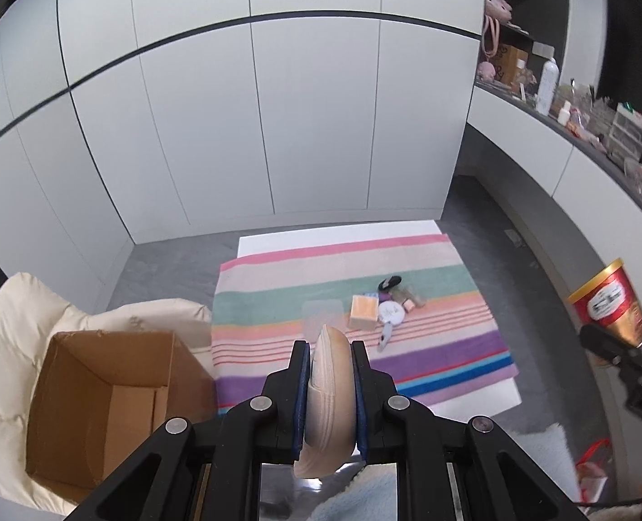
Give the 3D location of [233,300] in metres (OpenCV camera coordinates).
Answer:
(-0.188, 0.083, 0.574)

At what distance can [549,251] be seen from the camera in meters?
1.186

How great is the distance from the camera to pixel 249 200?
52.35 inches

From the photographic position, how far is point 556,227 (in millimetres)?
1124

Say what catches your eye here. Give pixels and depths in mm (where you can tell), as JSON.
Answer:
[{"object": "cream cushion", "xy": [11, 336]}, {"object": "cluttered counter", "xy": [599, 124]}, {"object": "striped mat", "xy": [328, 264], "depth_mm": 653}, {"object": "open cardboard box", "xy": [110, 336], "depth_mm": 332}]

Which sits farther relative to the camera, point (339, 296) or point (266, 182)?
point (266, 182)

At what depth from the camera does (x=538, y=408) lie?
2.404ft

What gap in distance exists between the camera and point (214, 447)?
0.208 feet

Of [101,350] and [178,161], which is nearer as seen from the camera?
[101,350]

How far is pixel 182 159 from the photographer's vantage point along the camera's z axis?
1.116 metres

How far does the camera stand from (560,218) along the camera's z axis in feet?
3.539

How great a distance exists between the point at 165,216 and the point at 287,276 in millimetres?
1078

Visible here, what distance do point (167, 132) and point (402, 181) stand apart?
113.3cm

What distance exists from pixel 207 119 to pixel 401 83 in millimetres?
816

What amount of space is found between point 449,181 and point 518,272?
0.616 meters

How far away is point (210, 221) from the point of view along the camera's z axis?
4.589ft

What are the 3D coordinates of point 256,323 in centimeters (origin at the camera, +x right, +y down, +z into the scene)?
(-13.2, 12.7, 54.6)

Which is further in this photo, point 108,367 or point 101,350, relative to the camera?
point 108,367
